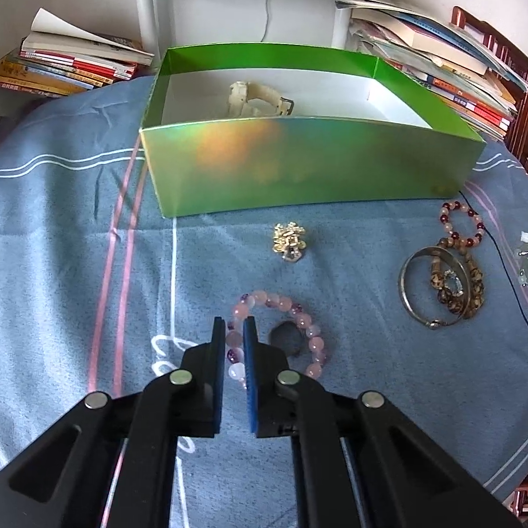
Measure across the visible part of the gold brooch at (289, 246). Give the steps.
Physical size ≈ 2.5 cm
Edge pixels: (289, 261), (290, 222)
Size in the image = √((290 - 289)² + (261 - 222)²) = 39 px
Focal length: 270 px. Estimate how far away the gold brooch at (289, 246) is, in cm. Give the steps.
Depth = focal length · physical size / size in the image = 270 · 2.5 / 39 = 17.3 cm
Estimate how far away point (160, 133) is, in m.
0.13
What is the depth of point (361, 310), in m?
0.15
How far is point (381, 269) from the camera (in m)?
0.17
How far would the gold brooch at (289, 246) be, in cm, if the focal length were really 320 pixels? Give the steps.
Depth = focal length · physical size / size in the image = 320 · 2.5 / 39 = 20.5 cm
